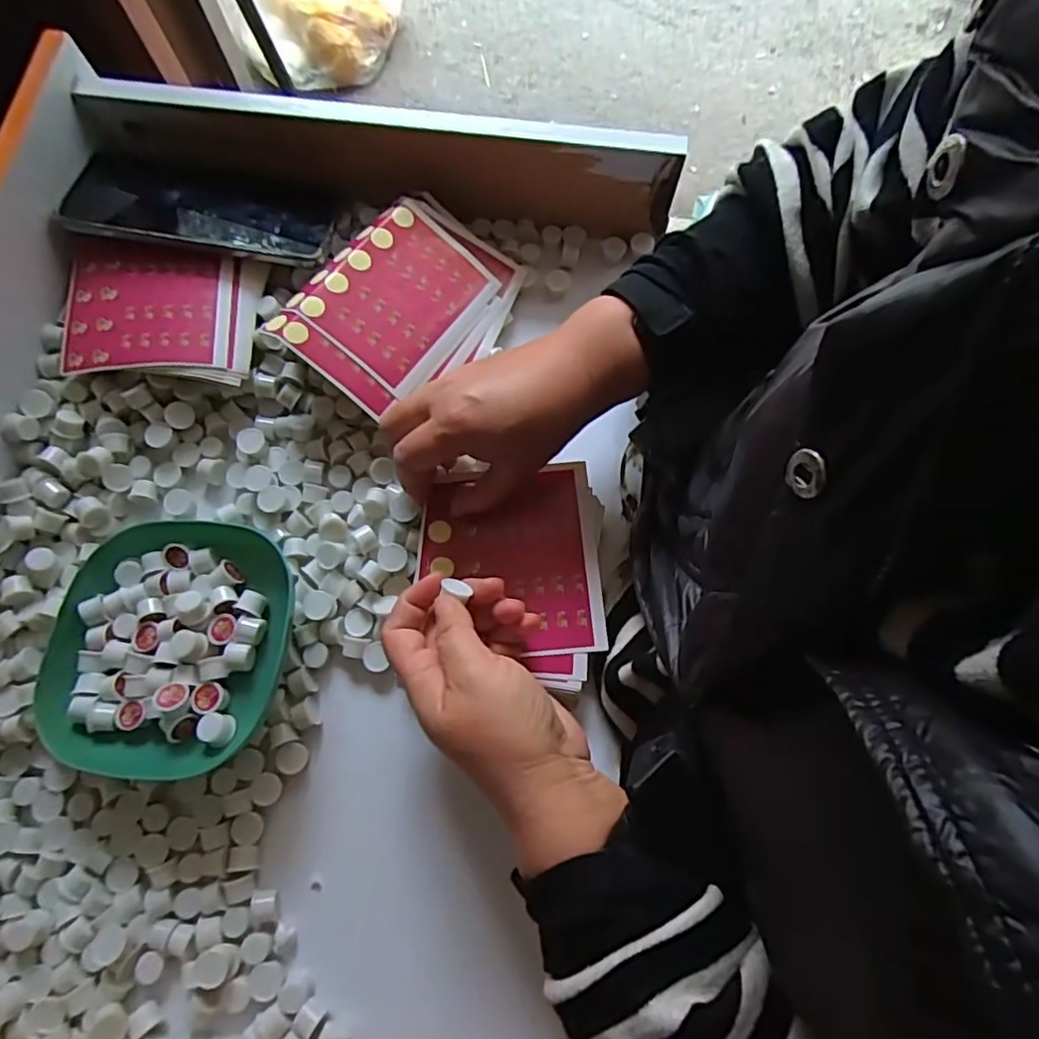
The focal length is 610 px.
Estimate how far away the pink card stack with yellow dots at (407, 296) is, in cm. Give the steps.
Endpoints: (329, 381), (476, 236)
Real size ≈ 13.5 cm
Size in the image = sqrt((476 - 329)^2 + (381 - 236)^2) = 206 px
Distance = focal length * real size / size in the image = 610 * 13.5 / 206 = 40.0 cm
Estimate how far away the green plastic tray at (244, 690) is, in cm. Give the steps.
Endpoints: (44, 652), (286, 650)
Real size ≈ 13.6 cm
Size in the image = sqrt((286 - 44)^2 + (652 - 650)^2) = 242 px
Distance = focal length * real size / size in the image = 610 * 13.6 / 242 = 34.3 cm
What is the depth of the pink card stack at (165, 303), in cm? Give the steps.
Endpoints: (63, 311), (257, 311)
Real size ≈ 12.4 cm
Size in the image = 257 - 63 = 194 px
Distance = focal length * real size / size in the image = 610 * 12.4 / 194 = 39.0 cm
